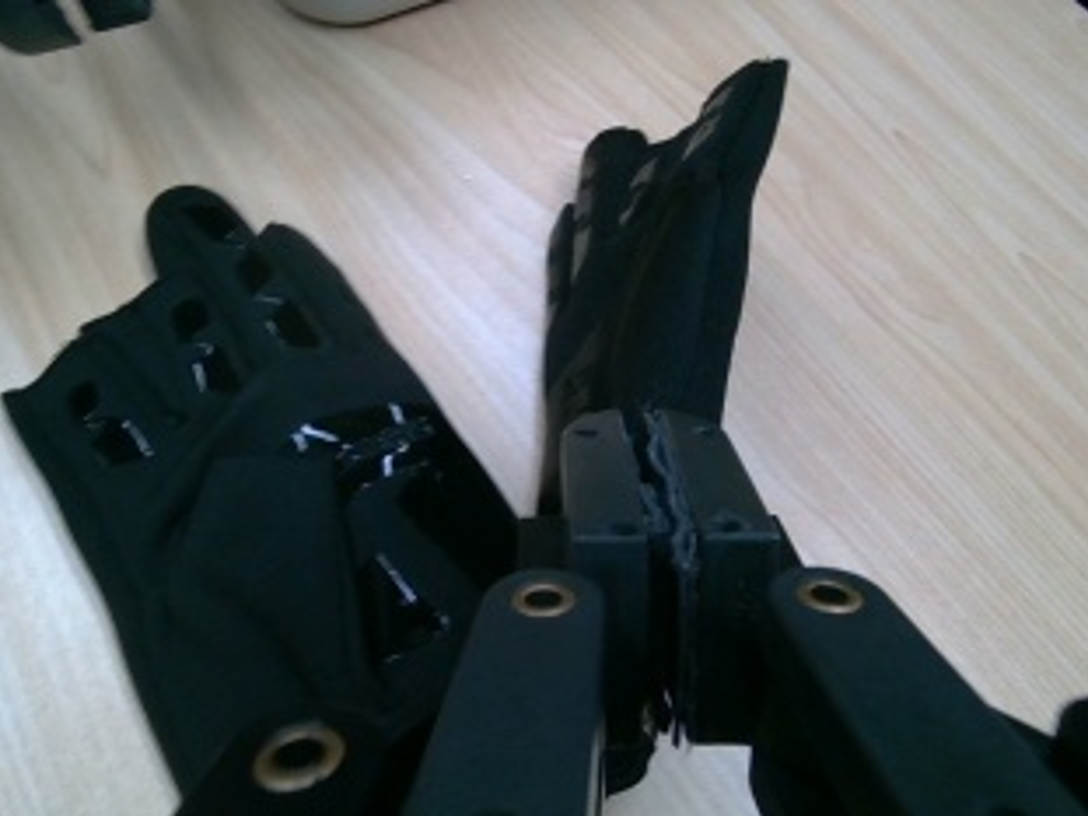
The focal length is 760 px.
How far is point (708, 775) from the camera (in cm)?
19.3
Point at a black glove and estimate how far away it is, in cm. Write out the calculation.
Location: (292, 527)
Edge pixels: (101, 581), (459, 442)
Apparent span = sqrt((459 - 101)**2 + (581 - 442)**2) = 384 px
Real span ~ 9.4 cm
Depth = focal length * real span / apparent span = 760 * 9.4 / 384 = 18.6 cm
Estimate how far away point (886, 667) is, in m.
0.060
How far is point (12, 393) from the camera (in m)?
0.198
